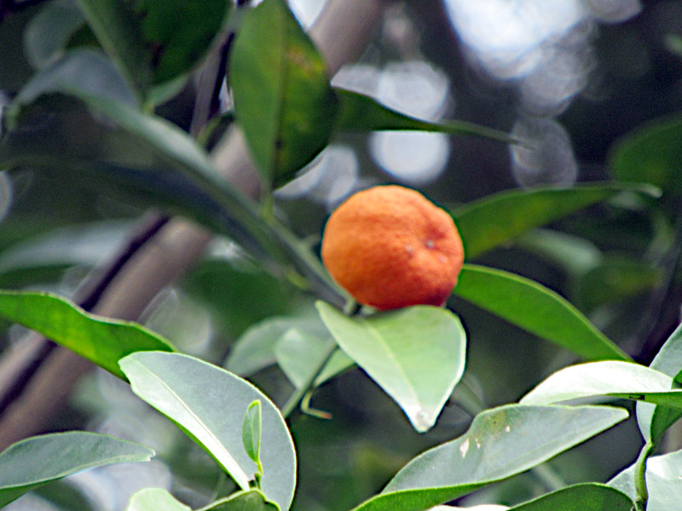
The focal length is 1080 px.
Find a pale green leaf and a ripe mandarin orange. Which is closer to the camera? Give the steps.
Pale green leaf: at (406, 354), depth ≈ 29.9 cm
Ripe mandarin orange: at (392, 248), depth ≈ 33.4 cm
Depths: 29.9 < 33.4
Closer: pale green leaf
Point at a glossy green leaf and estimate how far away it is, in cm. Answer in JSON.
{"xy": [526, 212], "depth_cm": 38.6}
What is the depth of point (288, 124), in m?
0.377
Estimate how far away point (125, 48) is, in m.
0.383
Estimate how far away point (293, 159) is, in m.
0.383
